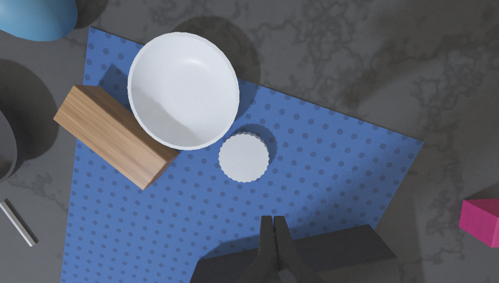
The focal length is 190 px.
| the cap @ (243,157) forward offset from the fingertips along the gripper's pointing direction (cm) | 7.7 |
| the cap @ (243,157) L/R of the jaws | left |
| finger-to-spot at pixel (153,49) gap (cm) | 16.2 |
